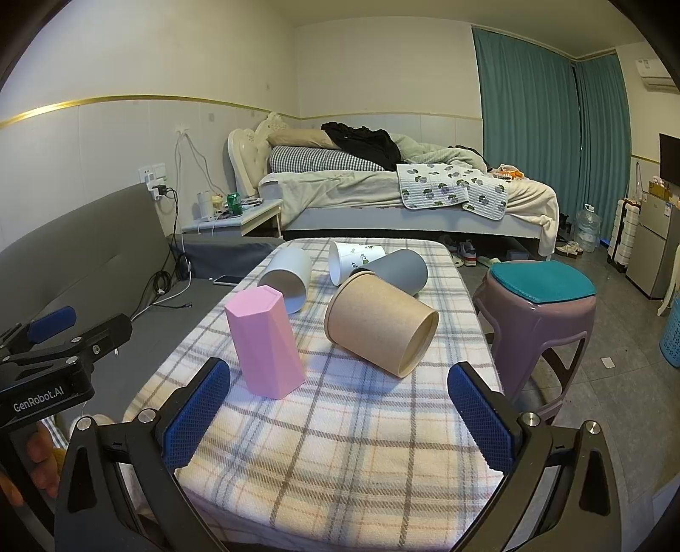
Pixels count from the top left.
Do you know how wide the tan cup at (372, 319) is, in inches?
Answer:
~3.0 in
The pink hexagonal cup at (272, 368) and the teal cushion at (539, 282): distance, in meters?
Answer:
~0.579 m
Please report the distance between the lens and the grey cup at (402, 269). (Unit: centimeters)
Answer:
~33.6 cm
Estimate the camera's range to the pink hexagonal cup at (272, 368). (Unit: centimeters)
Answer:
~22.1 cm
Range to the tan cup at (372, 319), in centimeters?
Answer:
~23.5 cm
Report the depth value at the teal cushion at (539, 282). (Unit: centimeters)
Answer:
~47.1 cm
